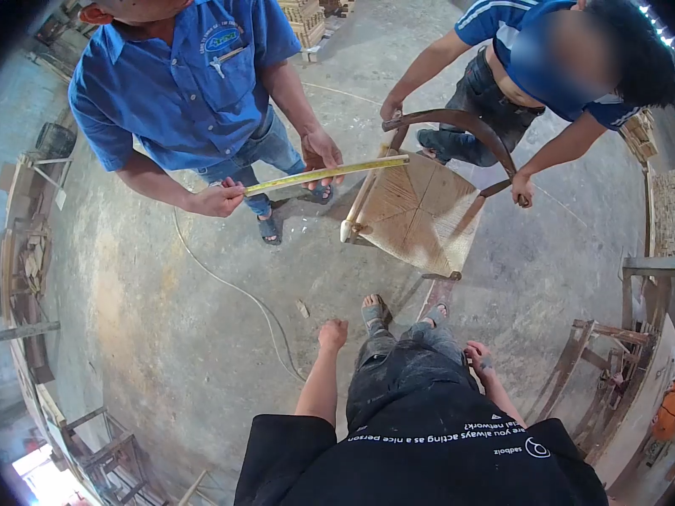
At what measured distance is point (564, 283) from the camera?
1.39 metres

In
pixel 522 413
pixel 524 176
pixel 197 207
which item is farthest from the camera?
pixel 522 413

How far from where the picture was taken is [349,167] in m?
0.54

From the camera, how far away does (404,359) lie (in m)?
0.50

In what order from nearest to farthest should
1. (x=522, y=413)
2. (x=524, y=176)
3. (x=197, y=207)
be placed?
1. (x=197, y=207)
2. (x=524, y=176)
3. (x=522, y=413)

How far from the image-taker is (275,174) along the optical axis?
1.42m

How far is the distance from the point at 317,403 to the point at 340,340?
0.24 metres

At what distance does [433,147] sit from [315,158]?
0.95 meters

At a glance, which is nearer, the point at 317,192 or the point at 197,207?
the point at 197,207

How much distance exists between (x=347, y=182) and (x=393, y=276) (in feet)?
1.95

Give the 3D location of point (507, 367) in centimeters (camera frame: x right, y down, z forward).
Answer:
(116.3, 77.6, 136.6)

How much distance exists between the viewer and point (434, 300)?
1.41 metres

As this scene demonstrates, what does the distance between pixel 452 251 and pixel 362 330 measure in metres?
0.73

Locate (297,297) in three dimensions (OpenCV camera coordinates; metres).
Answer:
(-0.230, 0.250, 1.448)

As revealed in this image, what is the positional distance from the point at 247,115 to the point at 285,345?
1.28 meters

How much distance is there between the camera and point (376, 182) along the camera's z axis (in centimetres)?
95.3

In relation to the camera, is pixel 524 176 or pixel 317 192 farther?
pixel 317 192

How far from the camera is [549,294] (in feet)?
4.56

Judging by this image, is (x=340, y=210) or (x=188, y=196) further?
(x=340, y=210)

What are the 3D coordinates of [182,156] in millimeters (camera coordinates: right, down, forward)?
(-383, -242, 525)

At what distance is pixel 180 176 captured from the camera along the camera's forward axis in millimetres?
1542

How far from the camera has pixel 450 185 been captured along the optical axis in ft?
3.21

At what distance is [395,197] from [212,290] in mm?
1245
